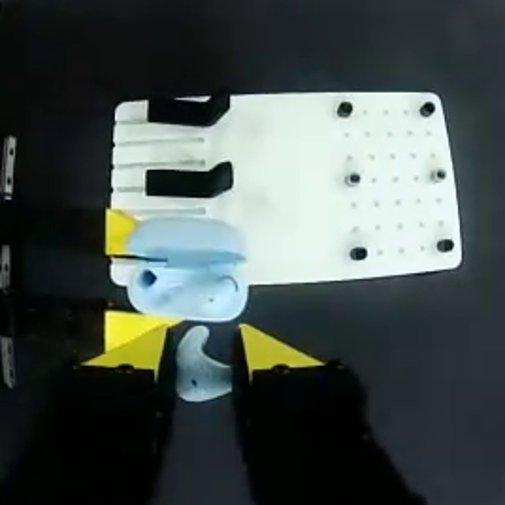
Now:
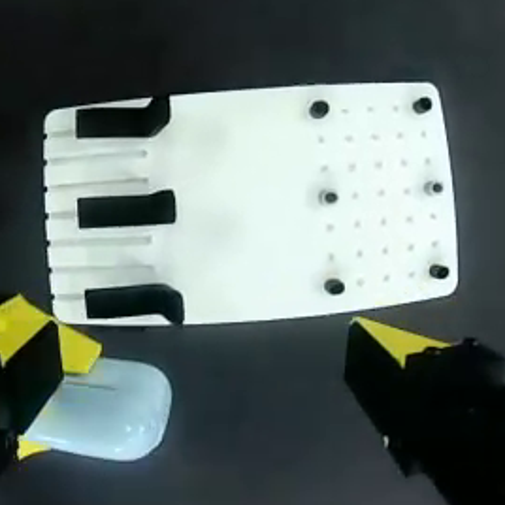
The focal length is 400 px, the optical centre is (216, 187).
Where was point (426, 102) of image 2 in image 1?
[430, 107]
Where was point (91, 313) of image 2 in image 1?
hidden
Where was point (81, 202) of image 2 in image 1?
[150, 173]
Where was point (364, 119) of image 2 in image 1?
[381, 119]
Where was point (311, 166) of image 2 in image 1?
[338, 155]
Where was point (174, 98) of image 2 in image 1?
[231, 94]
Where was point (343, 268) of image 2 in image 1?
[365, 239]
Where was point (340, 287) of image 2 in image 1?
[363, 254]
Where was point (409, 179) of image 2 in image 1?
[418, 169]
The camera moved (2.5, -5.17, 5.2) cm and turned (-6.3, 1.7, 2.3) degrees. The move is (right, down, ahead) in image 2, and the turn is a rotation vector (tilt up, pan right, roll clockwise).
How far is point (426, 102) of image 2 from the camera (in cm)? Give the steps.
In image 1: (430, 107)
Lens distortion: too large to triangulate
Estimated depth ≈ 25.7 cm
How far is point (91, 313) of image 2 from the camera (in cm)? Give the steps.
In image 1: hidden, so can't triangulate
Estimated depth ≈ 24.0 cm
